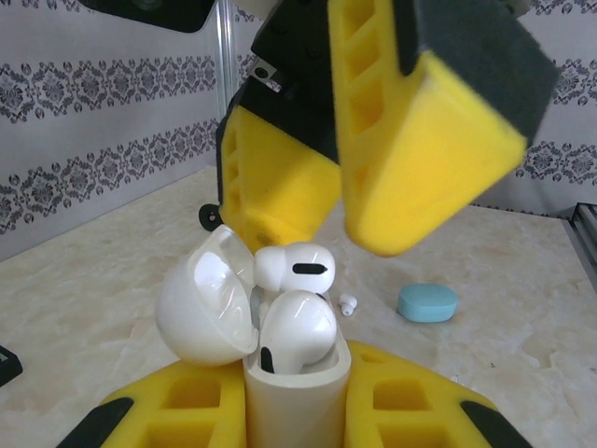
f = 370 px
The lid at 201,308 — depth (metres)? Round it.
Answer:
0.07
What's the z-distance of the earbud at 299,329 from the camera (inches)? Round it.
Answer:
3
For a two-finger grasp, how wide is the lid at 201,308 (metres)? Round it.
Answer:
0.02
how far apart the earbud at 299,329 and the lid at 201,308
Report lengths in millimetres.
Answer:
19
